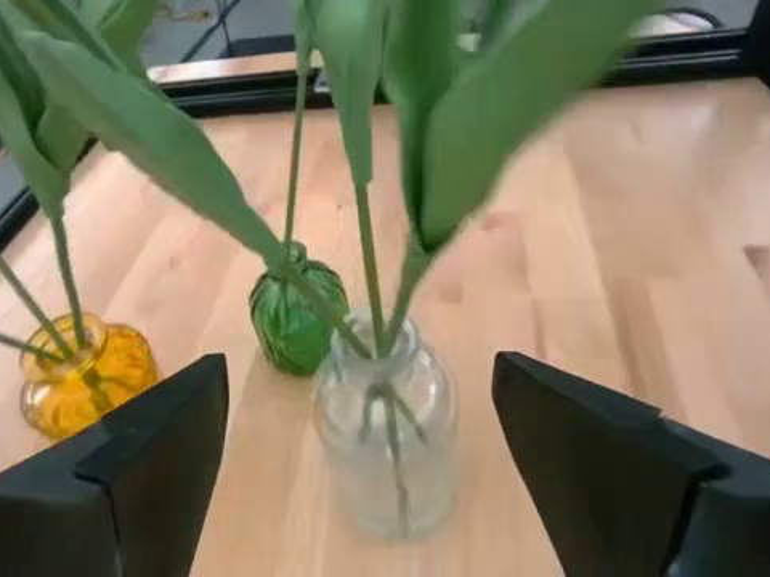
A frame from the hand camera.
Please tell me the depth of the green vase seen at (294, 330) as seen from the camera. In centimetres, please. Round it. Answer: 33cm from the camera.
Which way must you shift to be aligned with the yellow vase seen at (76, 390): left or right? Answer: Going by the photo, left.
Looking at this photo, what's the depth of the yellow vase seen at (76, 390)? In centimetres, please. Round it. Answer: Its depth is about 26cm.
Say whether the green vase seen at (294, 330) is left of the gripper. Answer: Yes
Distance from the jaw tips to the thin stem seen at (55, 221) along the approach axis? In centimetres, please. Round it. Answer: The thin stem seen at (55, 221) is 10cm ahead.
Gripper needs to face the thin stem seen at (55, 221). What's the shift across and up/down? In centimetres, please. Round it. Answer: You'd go 11cm left and 1cm up.
